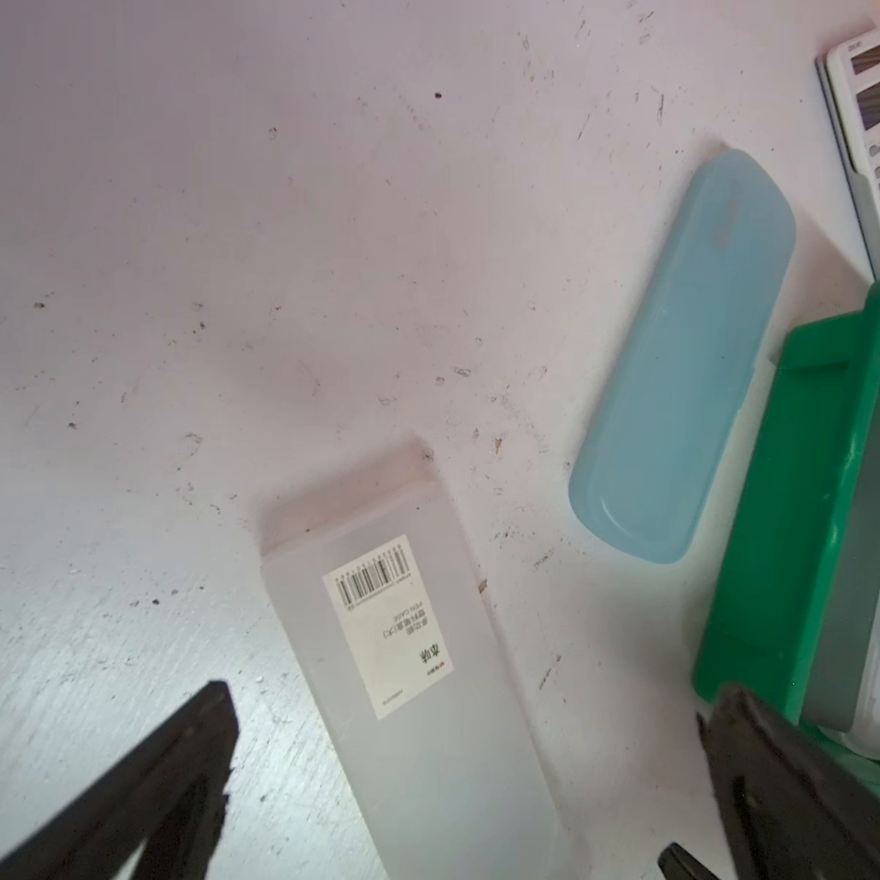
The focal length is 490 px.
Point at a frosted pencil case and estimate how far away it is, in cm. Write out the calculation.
Position in the image: (411, 686)
Edges: (331, 738), (507, 669)
Span in pixels = sqrt((507 - 331)^2 + (738 - 669)^2) = 189 px
Actual span ≈ 8.0 cm
Distance = focal length * actual span / span in pixels = 490 * 8.0 / 189 = 20.7 cm
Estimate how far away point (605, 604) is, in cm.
25.4
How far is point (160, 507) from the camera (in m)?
0.17
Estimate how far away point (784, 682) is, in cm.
22.7
